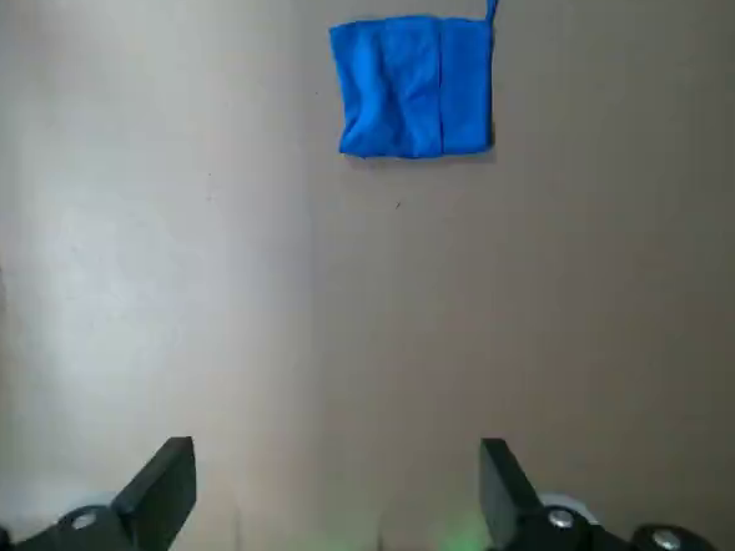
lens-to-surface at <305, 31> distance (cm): 52.9
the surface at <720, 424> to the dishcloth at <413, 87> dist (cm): 58.7
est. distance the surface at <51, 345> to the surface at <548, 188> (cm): 65.6
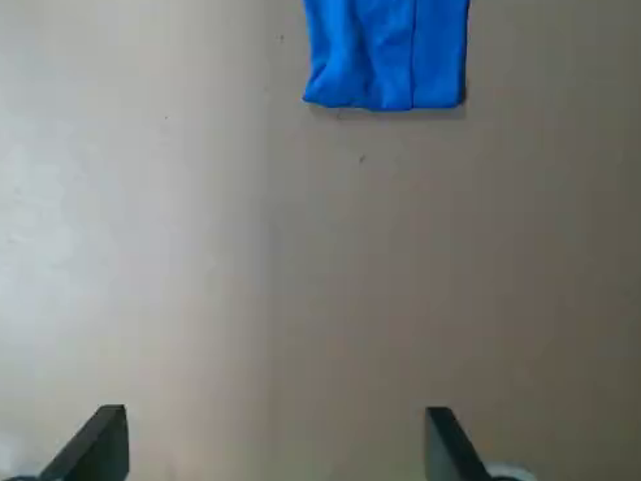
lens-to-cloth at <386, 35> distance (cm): 52.9
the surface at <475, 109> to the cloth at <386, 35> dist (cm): 12.7
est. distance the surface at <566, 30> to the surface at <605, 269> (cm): 27.8
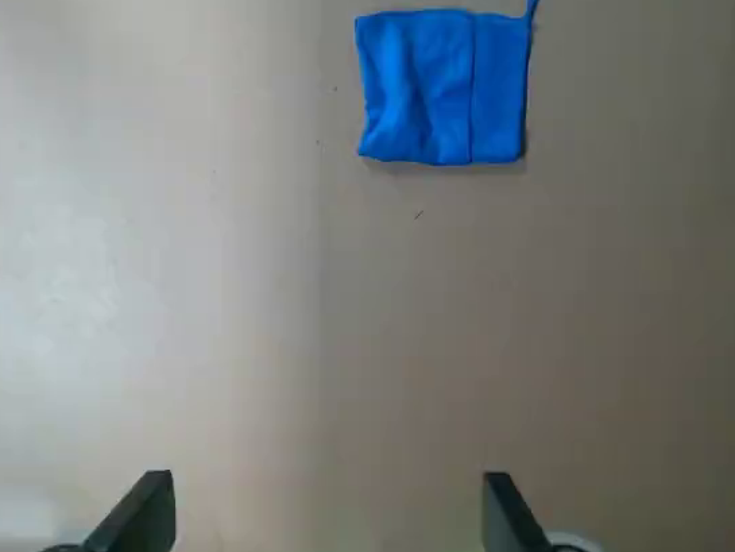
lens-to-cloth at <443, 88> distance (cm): 53.8
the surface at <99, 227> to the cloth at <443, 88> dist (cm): 40.2
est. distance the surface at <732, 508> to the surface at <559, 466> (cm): 22.8
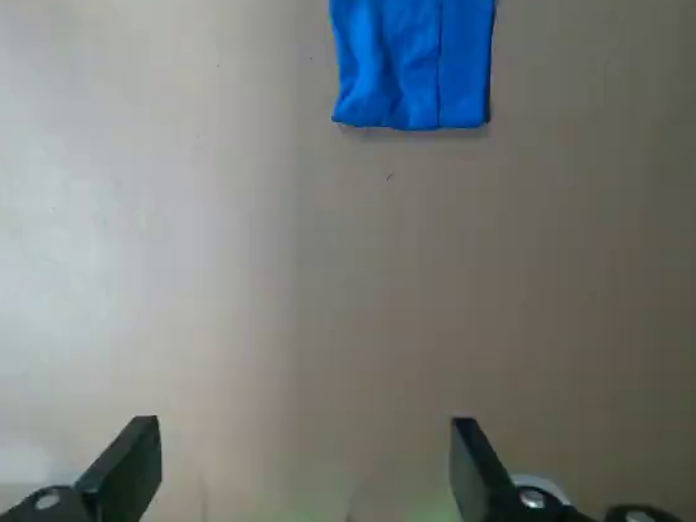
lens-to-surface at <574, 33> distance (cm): 52.9
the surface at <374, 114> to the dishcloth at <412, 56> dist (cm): 7.5
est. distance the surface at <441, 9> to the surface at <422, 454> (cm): 54.8
